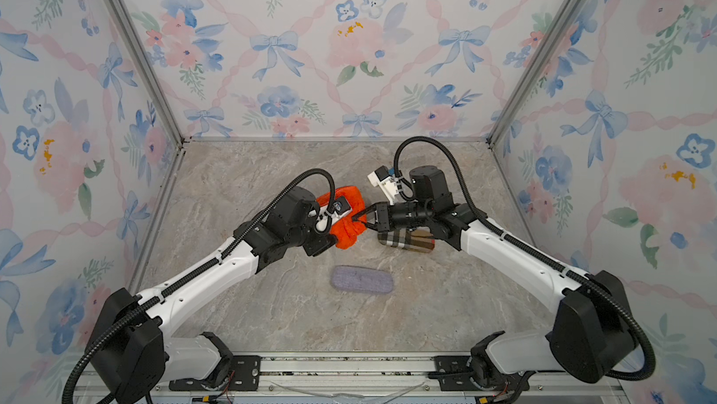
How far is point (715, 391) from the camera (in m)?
0.566
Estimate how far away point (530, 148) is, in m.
1.062
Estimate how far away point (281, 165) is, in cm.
115.8
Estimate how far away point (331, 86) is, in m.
1.106
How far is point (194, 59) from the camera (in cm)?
102.3
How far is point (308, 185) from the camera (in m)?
1.107
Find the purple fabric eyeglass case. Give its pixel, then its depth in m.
(357, 279), 0.865 m
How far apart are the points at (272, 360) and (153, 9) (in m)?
0.966
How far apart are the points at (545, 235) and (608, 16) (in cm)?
59.9
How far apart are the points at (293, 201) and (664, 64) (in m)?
0.778
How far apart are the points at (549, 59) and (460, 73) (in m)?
0.242
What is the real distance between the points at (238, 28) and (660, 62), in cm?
98.3
